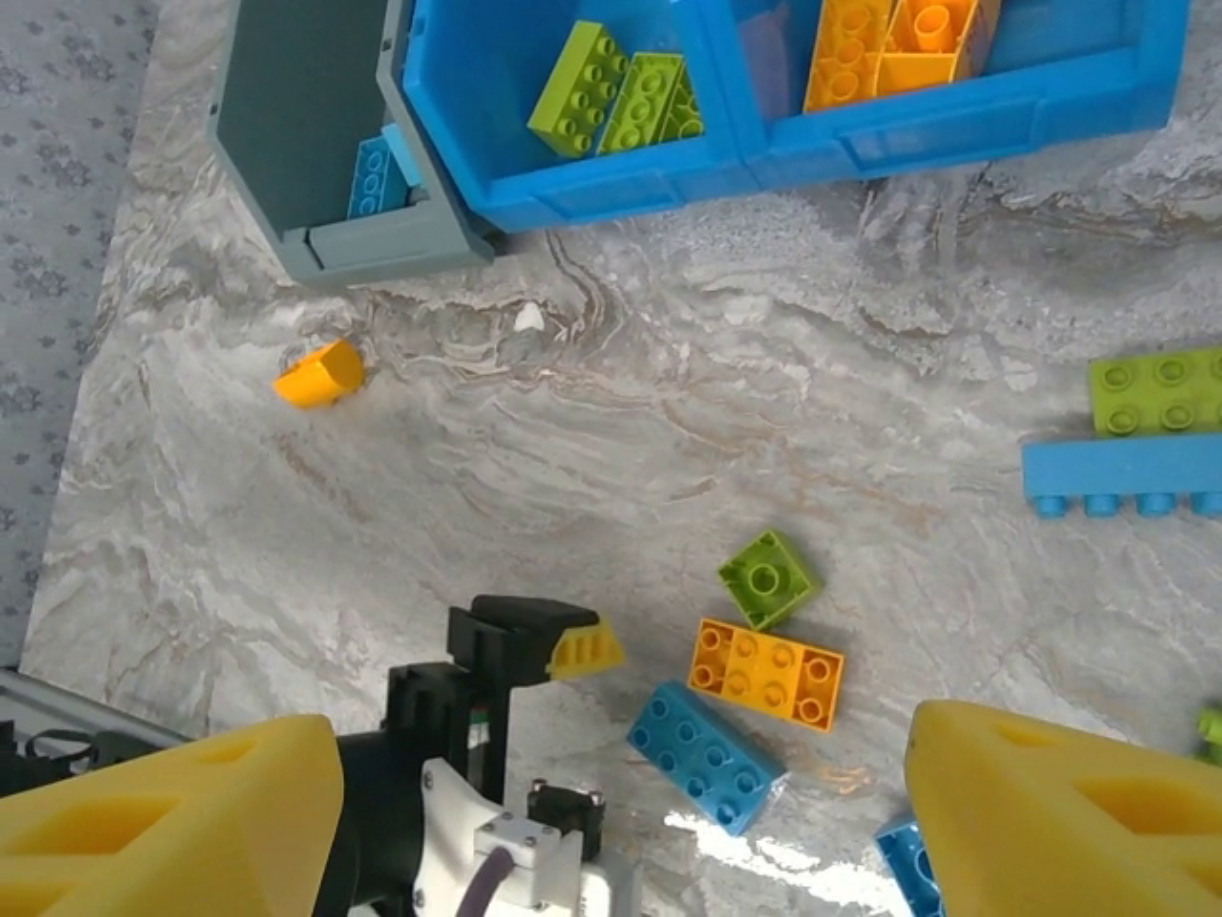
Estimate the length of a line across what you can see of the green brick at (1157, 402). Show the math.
Physical span ≈ 2.9 cm
Edges: (1154, 353), (1159, 433)
Apparent span = √((1159 - 1154)² + (433 - 353)²) = 80 px
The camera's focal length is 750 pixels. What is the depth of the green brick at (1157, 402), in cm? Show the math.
Distance from the camera = focal length · physical span / apparent span = 750 · 2.9 / 80 = 27.2 cm
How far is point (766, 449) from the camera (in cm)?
34.8
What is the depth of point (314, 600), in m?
0.483
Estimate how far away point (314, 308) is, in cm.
53.6
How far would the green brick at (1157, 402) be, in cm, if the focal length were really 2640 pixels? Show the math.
Distance from the camera = focal length · physical span / apparent span = 2640 · 2.9 / 80 = 95.7 cm
